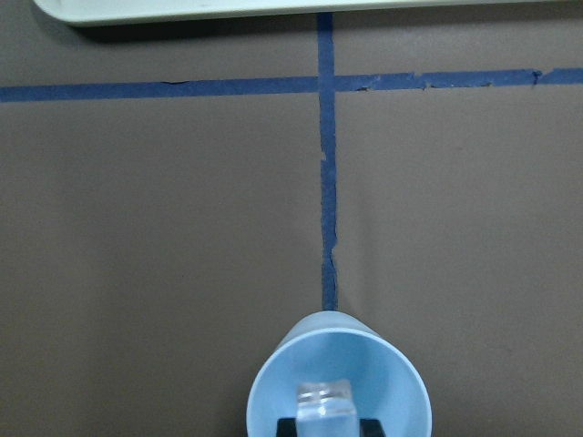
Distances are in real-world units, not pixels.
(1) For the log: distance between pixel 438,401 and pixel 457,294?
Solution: The vector from pixel 438,401 to pixel 457,294 has a length of 0.066 m.
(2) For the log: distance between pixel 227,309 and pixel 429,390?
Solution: The vector from pixel 227,309 to pixel 429,390 has a length of 0.133 m.
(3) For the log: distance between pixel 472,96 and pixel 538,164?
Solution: The vector from pixel 472,96 to pixel 538,164 has a length of 0.057 m.
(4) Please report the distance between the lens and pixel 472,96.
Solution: By my estimate, pixel 472,96 is 0.255 m from the camera.
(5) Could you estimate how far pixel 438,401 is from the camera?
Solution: Along the camera's viewing axis, pixel 438,401 is 0.255 m out.
